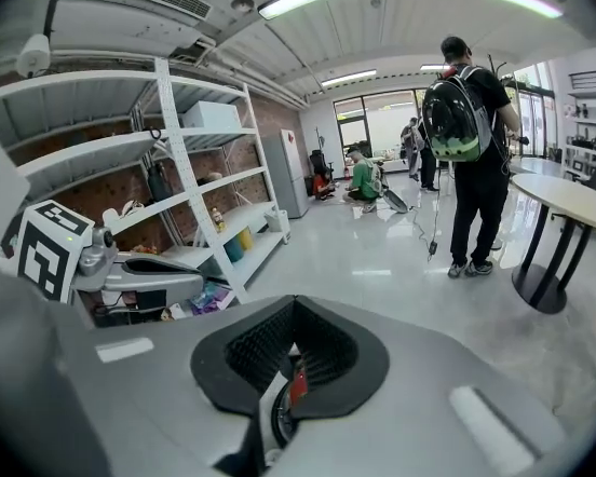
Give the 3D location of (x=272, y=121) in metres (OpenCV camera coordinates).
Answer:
(-0.549, -2.450, 2.899)

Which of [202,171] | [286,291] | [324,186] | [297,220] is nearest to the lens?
[286,291]

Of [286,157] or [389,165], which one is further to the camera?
[389,165]

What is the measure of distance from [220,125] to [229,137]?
0.257m

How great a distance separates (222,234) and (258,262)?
1.588ft

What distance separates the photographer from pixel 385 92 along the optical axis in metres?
3.116

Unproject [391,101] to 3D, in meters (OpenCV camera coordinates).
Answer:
(2.619, -3.758, 3.236)

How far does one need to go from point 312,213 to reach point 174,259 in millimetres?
2212

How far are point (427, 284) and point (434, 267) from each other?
0.221 m

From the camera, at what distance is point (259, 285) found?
4.978 feet

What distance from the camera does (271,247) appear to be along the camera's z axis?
70.58 inches

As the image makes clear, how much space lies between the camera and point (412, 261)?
1.254 meters

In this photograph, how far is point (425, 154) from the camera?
2.178 metres

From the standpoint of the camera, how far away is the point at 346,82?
3084 mm

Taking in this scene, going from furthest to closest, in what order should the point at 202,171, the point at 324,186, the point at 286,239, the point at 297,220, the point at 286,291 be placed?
the point at 324,186 → the point at 297,220 → the point at 286,239 → the point at 202,171 → the point at 286,291

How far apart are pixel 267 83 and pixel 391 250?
3155mm

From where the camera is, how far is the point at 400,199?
2022 mm

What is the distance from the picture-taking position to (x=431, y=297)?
3.004 feet

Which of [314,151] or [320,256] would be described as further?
[314,151]

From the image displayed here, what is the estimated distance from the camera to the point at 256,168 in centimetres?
151.3

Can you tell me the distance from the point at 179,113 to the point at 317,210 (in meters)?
2.434

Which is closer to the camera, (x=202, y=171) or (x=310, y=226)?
(x=202, y=171)

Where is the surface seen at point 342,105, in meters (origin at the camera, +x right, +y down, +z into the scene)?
(1.318, -3.897, 3.779)
